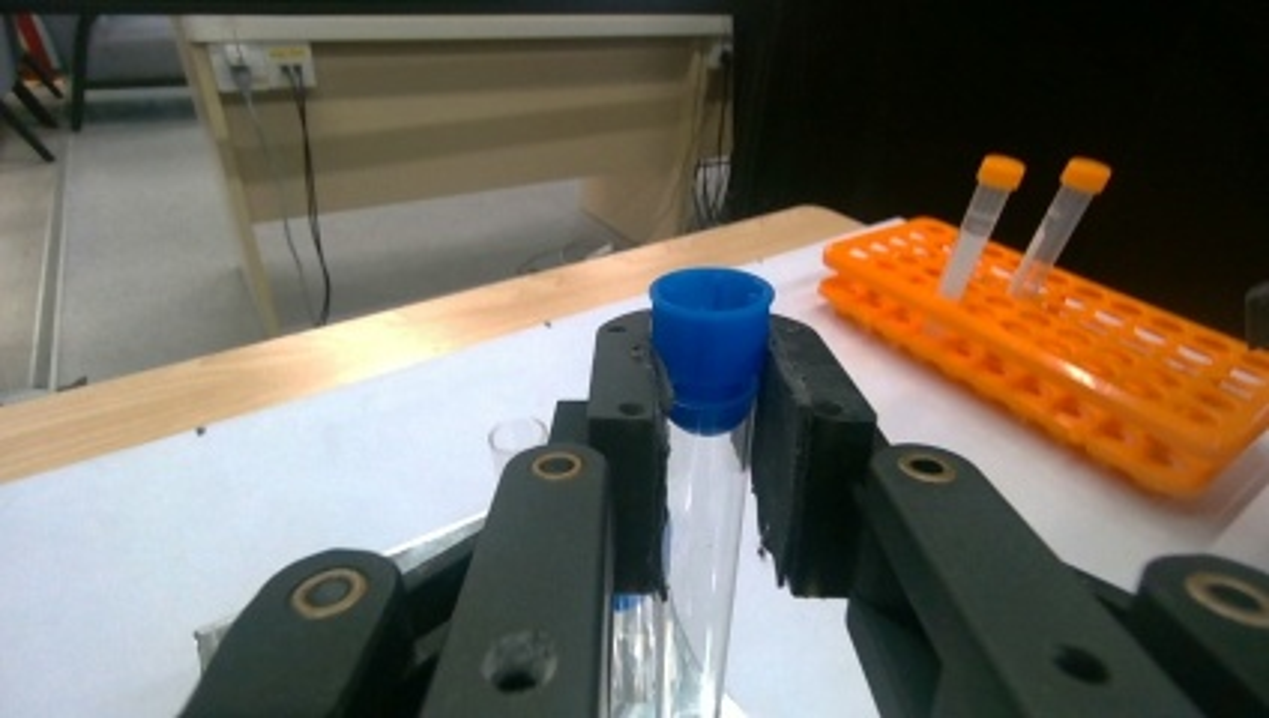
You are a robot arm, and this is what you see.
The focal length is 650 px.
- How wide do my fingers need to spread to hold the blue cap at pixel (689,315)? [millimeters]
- 16 mm
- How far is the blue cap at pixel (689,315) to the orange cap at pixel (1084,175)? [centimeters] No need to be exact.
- 36 cm
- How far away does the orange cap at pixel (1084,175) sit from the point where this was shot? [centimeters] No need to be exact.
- 35 cm
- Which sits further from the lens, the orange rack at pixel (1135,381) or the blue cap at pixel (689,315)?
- The orange rack
